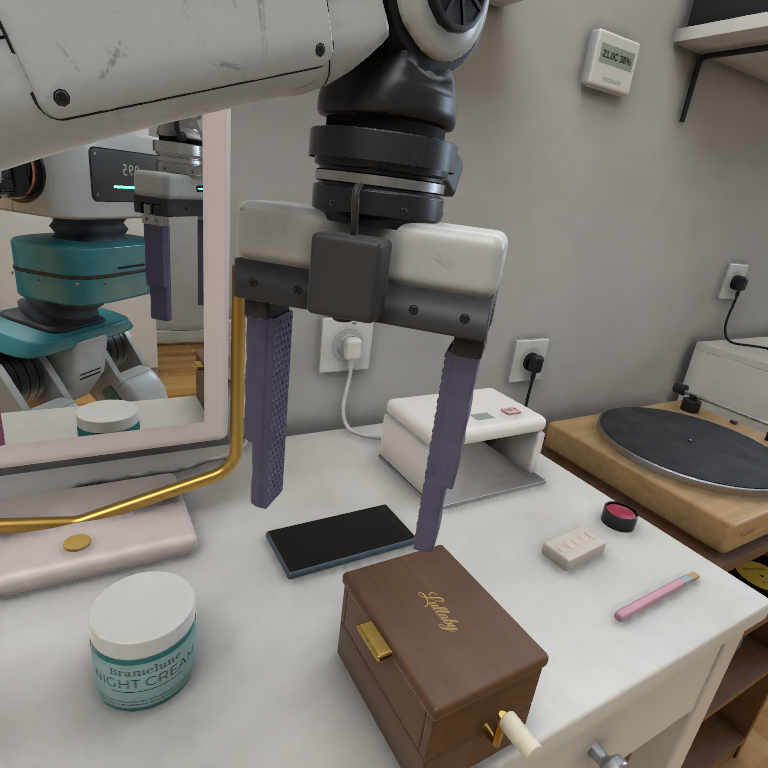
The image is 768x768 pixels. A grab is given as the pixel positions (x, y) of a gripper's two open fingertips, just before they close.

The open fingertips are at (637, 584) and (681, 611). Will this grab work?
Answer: Yes

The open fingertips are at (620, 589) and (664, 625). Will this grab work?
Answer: Yes

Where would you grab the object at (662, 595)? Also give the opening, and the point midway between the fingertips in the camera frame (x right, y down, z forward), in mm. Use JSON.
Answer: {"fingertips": [[645, 587], [673, 607]], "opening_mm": 30, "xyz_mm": [277, 215, 524]}

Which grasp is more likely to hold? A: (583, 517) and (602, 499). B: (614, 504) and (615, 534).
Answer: B

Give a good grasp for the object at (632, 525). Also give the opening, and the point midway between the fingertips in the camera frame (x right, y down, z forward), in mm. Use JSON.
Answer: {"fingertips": [[593, 510], [644, 529]], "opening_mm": 61, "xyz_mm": [290, 168, 644]}

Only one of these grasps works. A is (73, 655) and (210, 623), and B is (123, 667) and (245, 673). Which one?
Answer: A

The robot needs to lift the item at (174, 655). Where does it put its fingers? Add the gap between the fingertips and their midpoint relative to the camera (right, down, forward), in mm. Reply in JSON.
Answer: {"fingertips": [[73, 655], [210, 622]], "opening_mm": 90, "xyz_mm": [-172, 183, 375]}

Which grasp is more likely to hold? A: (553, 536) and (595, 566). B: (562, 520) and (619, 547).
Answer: A

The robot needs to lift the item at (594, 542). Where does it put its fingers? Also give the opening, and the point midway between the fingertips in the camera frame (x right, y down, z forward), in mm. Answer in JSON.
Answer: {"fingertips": [[537, 551], [607, 549]], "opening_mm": 86, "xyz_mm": [209, 185, 576]}

